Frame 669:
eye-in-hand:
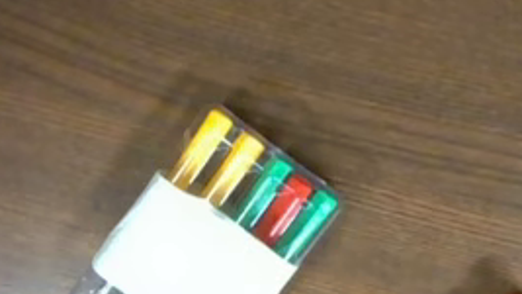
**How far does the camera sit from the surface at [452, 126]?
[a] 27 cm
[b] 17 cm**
[a] 27 cm

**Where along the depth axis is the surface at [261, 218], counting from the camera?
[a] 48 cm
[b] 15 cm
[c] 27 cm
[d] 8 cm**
[c] 27 cm

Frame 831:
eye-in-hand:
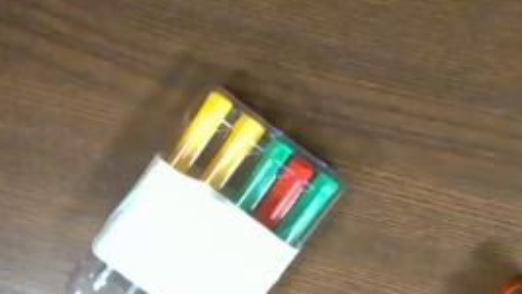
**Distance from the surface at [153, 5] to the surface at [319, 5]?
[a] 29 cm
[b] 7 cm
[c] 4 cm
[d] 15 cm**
[b] 7 cm

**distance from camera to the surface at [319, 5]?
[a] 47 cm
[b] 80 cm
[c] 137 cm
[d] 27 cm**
[d] 27 cm

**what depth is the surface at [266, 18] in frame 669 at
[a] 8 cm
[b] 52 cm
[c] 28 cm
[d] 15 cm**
[c] 28 cm

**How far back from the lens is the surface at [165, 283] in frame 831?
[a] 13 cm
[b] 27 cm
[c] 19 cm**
[b] 27 cm

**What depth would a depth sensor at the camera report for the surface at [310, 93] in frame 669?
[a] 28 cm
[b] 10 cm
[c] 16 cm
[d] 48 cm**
[a] 28 cm

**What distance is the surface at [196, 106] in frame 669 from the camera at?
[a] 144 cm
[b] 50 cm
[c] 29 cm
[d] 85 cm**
[c] 29 cm

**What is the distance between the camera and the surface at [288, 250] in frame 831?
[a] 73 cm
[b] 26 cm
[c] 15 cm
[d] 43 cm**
[b] 26 cm

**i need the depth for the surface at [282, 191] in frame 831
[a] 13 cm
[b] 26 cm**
[b] 26 cm

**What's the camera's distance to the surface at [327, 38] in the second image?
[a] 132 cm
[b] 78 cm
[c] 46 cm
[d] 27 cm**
[d] 27 cm

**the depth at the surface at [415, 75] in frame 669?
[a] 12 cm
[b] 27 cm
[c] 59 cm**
[b] 27 cm

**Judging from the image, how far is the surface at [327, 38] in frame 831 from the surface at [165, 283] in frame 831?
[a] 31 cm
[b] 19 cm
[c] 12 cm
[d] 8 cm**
[c] 12 cm

